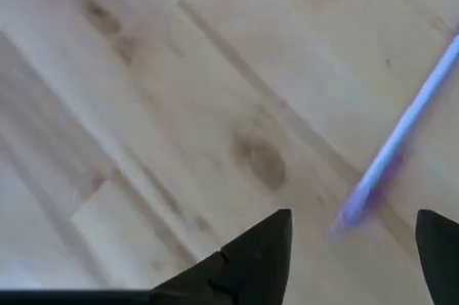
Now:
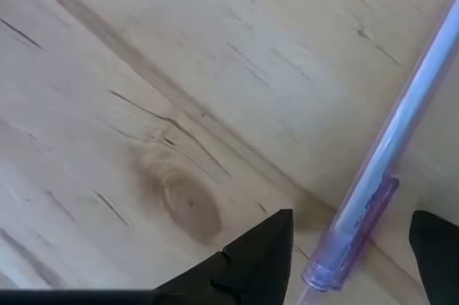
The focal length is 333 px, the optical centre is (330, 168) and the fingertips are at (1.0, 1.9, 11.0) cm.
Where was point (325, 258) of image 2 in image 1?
[351, 204]
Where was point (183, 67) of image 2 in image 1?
[273, 74]
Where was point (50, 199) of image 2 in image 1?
[180, 151]
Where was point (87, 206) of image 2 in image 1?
[200, 159]
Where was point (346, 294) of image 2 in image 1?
[363, 230]
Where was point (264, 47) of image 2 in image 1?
[325, 68]
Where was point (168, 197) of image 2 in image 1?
[253, 157]
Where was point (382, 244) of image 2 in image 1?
[390, 200]
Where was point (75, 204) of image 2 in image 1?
[195, 156]
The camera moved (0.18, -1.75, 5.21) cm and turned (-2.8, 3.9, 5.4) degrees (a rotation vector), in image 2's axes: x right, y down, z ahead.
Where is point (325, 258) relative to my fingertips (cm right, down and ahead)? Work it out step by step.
In image 1: (351, 204)
Lens distortion: small
Corrected for the turn = (351, 204) rotated by (2.8, -3.9, -5.4) degrees = (331, 187)
Shift in y = 187 - 258 = -71 px
Pixels from centre = 187 - 168 = 19 px
Depth = (focal length × move down - pixels from centre × move ahead) / shift = (333 × (-1.75) - 19 × 5.21) / (-71) = (-582.75 - 98.99) / (-71) = -681.74 / (-71) = 9.6 cm
Right of the camera = (x - centre x) × depth / focal length = (325 - 330) × 9.6 / 333 = -0.1 cm
Down from the camera = (y - centre y) × depth / focal length = (258 - 168) × 9.6 / 333 = 2.6 cm
Offset = (right, down, depth) - fingertips = (-0.1, 2.6, 9.6) - (1.0, 1.9, 11.0) = (-1.1, 0.7, -1.4) cm
Between the fingers? yes
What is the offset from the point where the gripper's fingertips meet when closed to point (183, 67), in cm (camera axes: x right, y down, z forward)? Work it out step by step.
In image 1: (273, 74)
Lens distortion: small
Corrected for the turn = (273, 74) rotated by (2.8, -3.9, -5.4) degrees = (239, 62)
Shift in x = 239 - 183 = 56 px
Pixels from centre = 239 - 330 = -91 px
Depth = (focal length × move right - pixels from centre × move ahead) / shift = (333 × 0.18 - (-91) × 5.21) / 56 = (59.94 - (-474.11)) / 56 = 534.05 / 56 = 9.5 cm
Right of the camera = (x - centre x) × depth / focal length = (183 - 330) × 9.5 / 333 = -4.2 cm
Down from the camera = (y - centre y) × depth / focal length = (67 - 168) × 9.5 / 333 = -2.9 cm
Offset = (right, down, depth) - fingertips = (-4.2, -2.9, 9.5) - (1.0, 1.9, 11.0) = (-5.2, -4.8, -1.5) cm
Between the fingers? no
